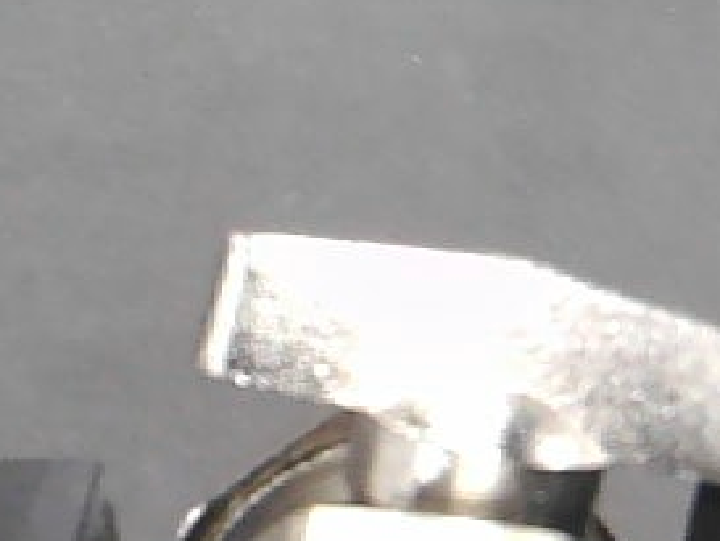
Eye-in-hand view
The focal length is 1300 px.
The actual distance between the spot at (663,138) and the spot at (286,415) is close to 26cm.
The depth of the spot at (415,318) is 10cm.
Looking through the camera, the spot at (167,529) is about 49cm away.
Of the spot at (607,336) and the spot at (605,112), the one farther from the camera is the spot at (605,112).
